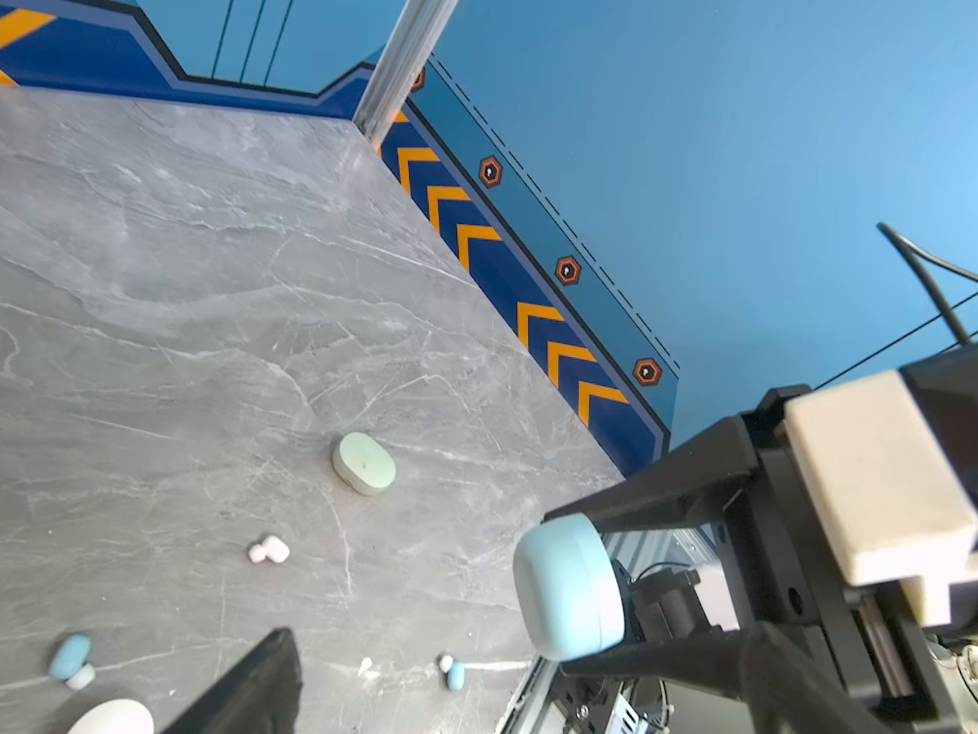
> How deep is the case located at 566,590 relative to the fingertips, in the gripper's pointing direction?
roughly 41mm
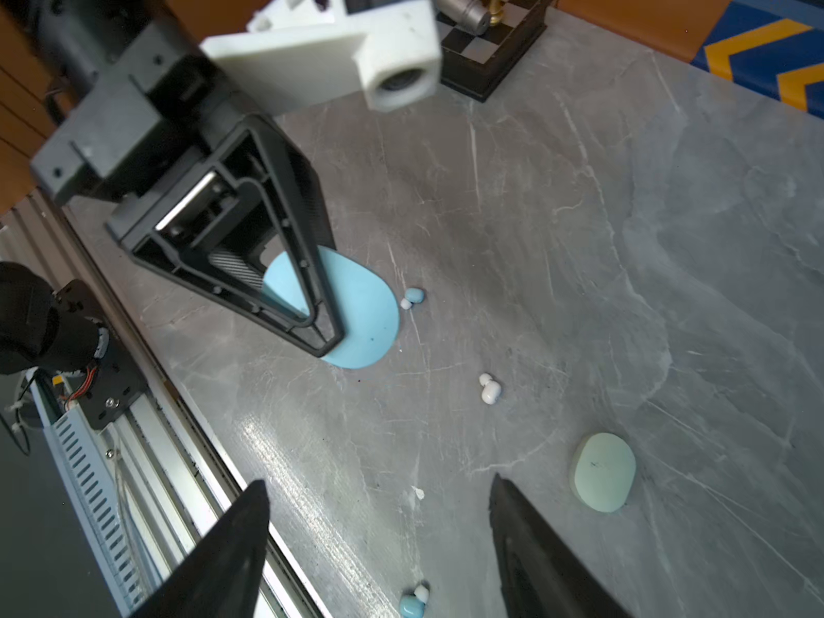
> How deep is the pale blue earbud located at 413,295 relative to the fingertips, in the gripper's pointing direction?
roughly 279mm
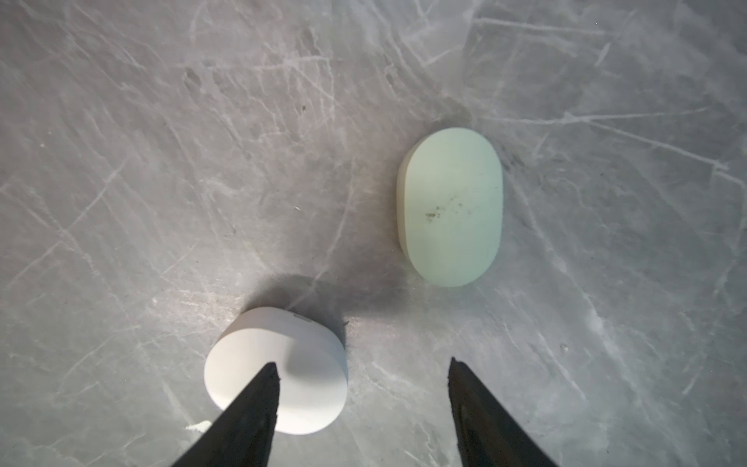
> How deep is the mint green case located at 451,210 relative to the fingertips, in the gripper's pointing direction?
roughly 31mm
